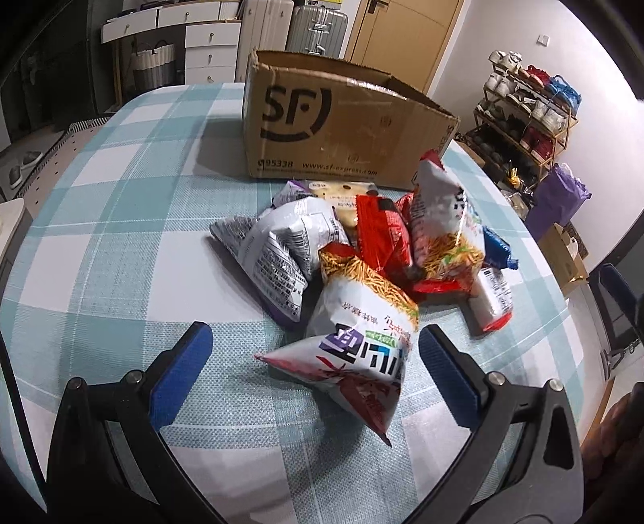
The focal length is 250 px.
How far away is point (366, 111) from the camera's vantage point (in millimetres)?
177

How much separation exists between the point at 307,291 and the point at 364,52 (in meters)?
2.319

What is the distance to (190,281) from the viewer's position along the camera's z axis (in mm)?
150

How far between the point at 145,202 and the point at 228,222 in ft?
0.331

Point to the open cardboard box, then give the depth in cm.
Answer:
(338, 129), 18.8 cm

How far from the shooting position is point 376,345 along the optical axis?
105mm

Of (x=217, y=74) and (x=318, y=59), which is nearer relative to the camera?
(x=318, y=59)

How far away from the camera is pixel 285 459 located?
0.097 metres

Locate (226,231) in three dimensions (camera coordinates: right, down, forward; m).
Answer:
(-0.057, -0.014, 0.152)

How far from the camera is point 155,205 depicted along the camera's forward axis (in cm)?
18.0

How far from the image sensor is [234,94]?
36.4 centimetres

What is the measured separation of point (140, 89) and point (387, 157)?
1845 millimetres

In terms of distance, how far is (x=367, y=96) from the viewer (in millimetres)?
166

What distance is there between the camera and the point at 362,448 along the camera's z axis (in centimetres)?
10.7

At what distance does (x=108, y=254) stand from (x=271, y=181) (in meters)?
0.161

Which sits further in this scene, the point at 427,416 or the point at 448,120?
the point at 448,120

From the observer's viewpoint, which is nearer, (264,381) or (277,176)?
(264,381)

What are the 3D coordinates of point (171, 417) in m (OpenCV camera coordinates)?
(-0.049, 0.056, 0.060)
